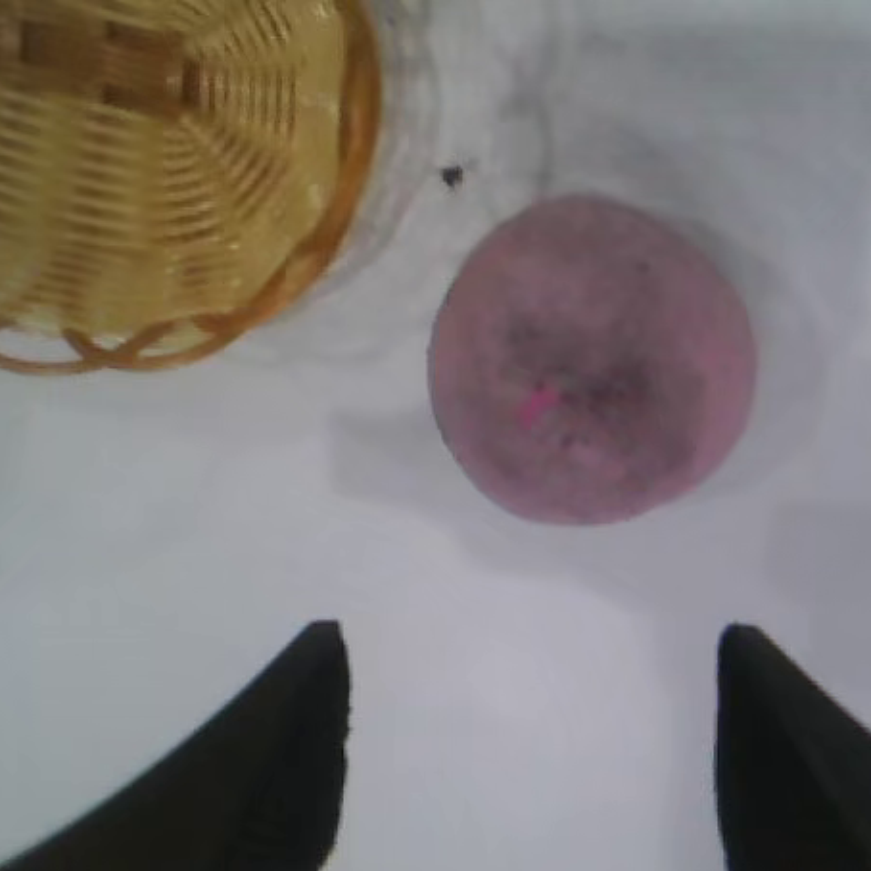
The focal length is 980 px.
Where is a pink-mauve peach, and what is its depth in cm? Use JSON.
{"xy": [593, 359], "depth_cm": 16.8}
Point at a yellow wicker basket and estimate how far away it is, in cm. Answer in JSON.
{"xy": [144, 167], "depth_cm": 21.4}
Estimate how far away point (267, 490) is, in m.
0.240
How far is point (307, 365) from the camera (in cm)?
23.2
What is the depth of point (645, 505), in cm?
18.1
